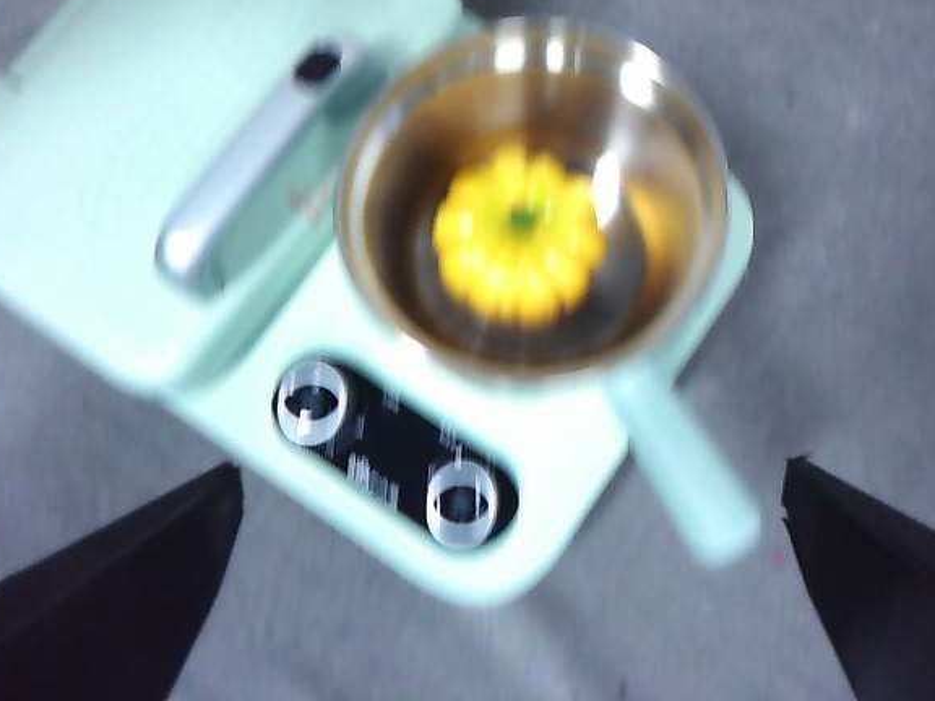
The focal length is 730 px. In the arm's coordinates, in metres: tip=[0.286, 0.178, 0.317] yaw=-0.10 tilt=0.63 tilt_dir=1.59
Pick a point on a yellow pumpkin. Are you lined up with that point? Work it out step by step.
Yellow pumpkin: at (518, 236)
Where the gripper would land, going straight down: (546, 493)
Gap right in the image ≈ -0.012 m
Gap up in the image ≈ 0.105 m
Image right, in the arm's axes = (cos(yaw), sin(yaw)) = (cos(-0.10), sin(-0.10)) = (0.995, -0.100)
Image up, in the arm's axes = (-sin(yaw), cos(yaw)) = (0.100, 0.995)
Move = gap right × image right + gap up × image up = -0.012 × (0.995, -0.100) + 0.105 × (0.100, 0.995) = (-0.001, 0.106) m
Goal = tip + move = (0.286, 0.178) + (-0.001, 0.106) = (0.285, 0.284) m
Distance to move = √((-0.001)² + 0.106²) = 0.106 m
Lined up (within 0.02 m)? 0.106 ≥ 0.02, so no
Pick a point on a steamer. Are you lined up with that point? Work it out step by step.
Steamer: at (414, 271)
Where the gripper would land, going straight down: (546, 493)
Gap right in the image ≈ -0.055 m
Gap up in the image ≈ 0.090 m
Image right, in the arm's axes = (cos(yaw), sin(yaw)) = (cos(-0.10), sin(-0.10)) = (0.995, -0.100)
Image up, in the arm's axes = (-sin(yaw), cos(yaw)) = (0.100, 0.995)
Move = gap right × image right + gap up × image up = -0.055 × (0.995, -0.100) + 0.090 × (0.100, 0.995) = (-0.046, 0.095) m
Goal = tip + move = (0.286, 0.178) + (-0.046, 0.095) = (0.240, 0.273) m
Distance to move = √((-0.046)² + 0.095²) = 0.106 m
Lined up (within 0.02 m)? 0.106 ≥ 0.02, so no
